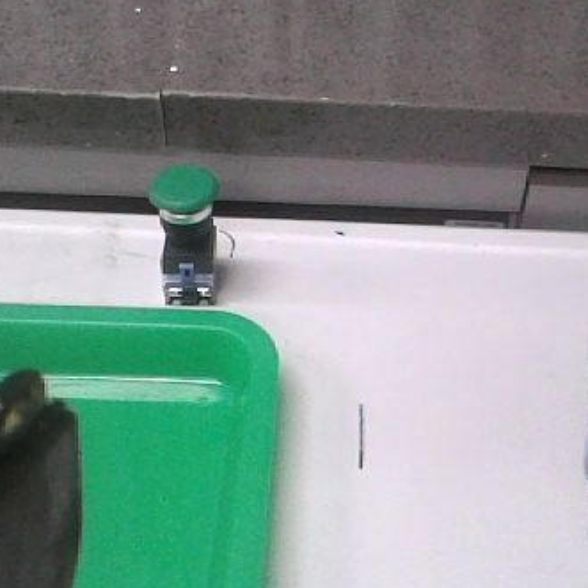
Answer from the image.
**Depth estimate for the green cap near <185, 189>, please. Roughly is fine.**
0.48 metres.

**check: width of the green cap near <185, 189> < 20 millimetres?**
No.

